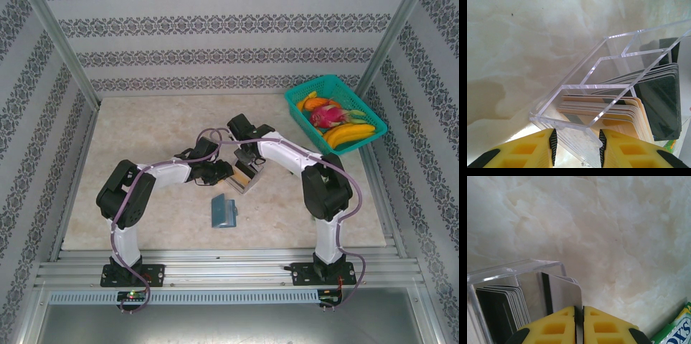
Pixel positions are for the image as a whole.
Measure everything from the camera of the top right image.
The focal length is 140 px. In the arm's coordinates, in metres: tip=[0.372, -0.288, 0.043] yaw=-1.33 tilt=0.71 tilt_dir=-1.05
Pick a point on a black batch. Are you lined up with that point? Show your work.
Black batch: at (661, 105)
Spot straight below the gripper: (557, 120)
Error right in the picture ≈ 0.047 m
Error up in the picture ≈ 0.020 m
Picture right, in the arm's axes = (cos(yaw), sin(yaw)) = (cos(-1.33), sin(-1.33)) = (0.238, -0.971)
Picture up, in the arm's axes = (-sin(yaw), cos(yaw)) = (0.971, 0.238)
Move = error right * picture right + error up * picture up = 0.047 * (0.238, -0.971) + 0.020 * (0.971, 0.238) = (0.031, -0.041) m
Target = tip + move = (0.372, -0.288) + (0.031, -0.041) = (0.403, -0.329) m
Distance to move = sqrt(0.031^2 + (-0.041)^2) = 0.051 m
Lined up (within 0.02 m)? 0.051 >= 0.02, so no
